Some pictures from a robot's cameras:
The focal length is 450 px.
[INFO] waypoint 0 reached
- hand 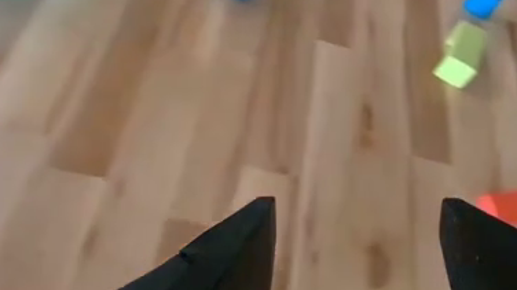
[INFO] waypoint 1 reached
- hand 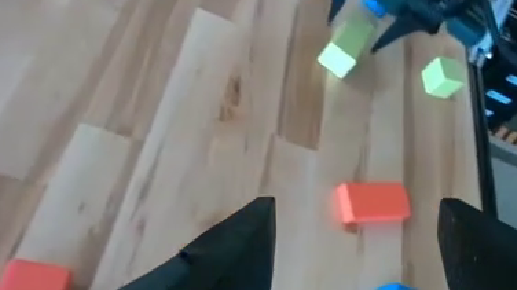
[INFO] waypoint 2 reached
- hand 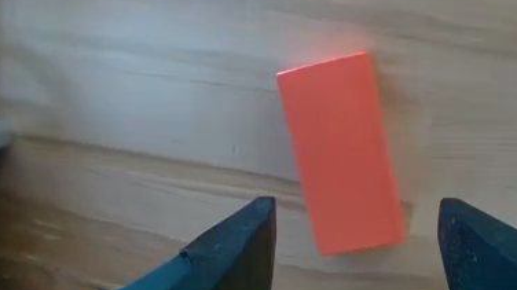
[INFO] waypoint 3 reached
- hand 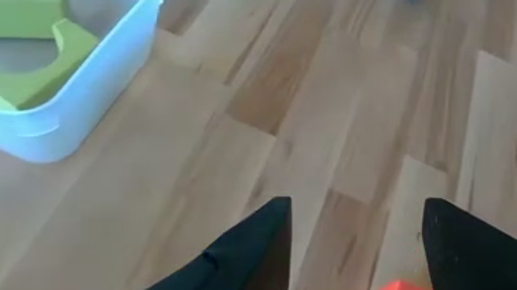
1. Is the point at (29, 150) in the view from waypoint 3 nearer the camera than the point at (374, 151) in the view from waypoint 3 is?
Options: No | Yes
Yes
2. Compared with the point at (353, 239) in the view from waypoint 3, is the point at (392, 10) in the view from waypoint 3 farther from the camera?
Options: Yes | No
Yes
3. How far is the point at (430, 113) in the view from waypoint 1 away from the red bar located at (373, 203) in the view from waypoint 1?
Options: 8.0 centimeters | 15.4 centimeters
15.4 centimeters
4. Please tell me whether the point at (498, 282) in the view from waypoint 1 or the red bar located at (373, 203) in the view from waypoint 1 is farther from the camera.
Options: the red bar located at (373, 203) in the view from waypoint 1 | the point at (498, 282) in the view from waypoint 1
the red bar located at (373, 203) in the view from waypoint 1
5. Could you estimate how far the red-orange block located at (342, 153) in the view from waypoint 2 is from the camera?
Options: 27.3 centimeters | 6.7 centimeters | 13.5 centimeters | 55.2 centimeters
13.5 centimeters
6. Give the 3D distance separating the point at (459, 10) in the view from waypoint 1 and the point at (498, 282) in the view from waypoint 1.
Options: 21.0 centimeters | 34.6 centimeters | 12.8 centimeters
34.6 centimeters
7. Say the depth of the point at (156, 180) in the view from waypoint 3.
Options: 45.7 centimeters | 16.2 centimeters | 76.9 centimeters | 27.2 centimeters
27.2 centimeters
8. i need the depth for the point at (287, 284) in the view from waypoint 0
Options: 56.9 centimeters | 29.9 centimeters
29.9 centimeters
